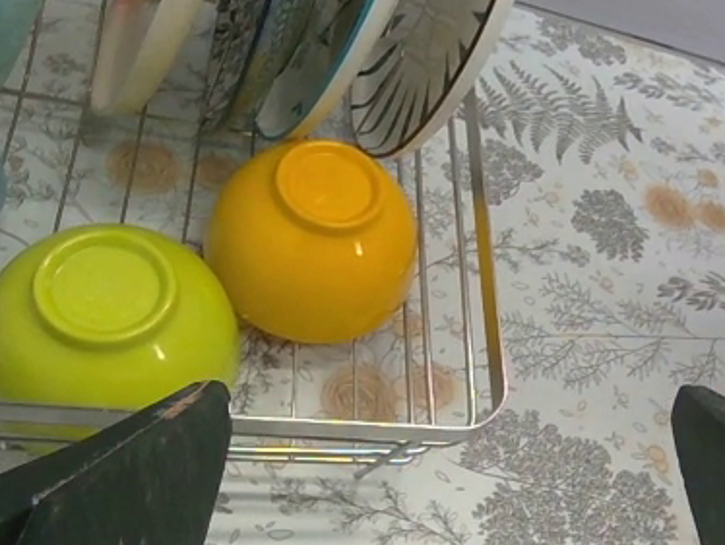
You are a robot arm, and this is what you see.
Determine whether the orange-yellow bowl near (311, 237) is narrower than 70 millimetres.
no
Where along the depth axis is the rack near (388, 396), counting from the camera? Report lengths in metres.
0.409 metres
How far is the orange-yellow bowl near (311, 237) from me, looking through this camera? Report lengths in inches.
13.7 inches
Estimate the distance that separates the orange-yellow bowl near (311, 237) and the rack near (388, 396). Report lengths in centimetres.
10.4 centimetres
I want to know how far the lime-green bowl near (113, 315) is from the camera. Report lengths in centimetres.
29.4 centimetres
